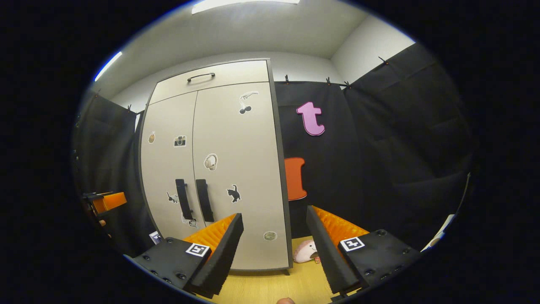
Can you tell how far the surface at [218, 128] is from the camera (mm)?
Maybe 382 millimeters.
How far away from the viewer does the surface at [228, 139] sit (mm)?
The depth is 379 millimeters.
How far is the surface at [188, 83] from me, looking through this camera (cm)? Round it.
Estimated at 39 centimeters.
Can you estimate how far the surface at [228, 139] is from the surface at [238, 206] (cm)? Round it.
roughly 22 centimeters
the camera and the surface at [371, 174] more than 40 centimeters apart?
Yes
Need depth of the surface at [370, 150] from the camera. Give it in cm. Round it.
Approximately 76 centimeters.
